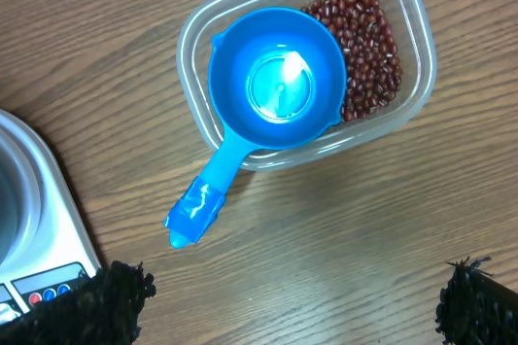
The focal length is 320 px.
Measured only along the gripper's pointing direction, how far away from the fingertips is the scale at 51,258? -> ~14.3 cm.
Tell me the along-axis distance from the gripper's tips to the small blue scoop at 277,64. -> ~16.0 cm.
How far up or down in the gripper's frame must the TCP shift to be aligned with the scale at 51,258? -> 11.5 cm down.
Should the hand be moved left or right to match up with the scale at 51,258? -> Left.
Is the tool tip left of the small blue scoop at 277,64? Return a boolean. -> False
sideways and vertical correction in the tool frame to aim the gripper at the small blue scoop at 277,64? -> 1.5 cm left / 4.6 cm up.
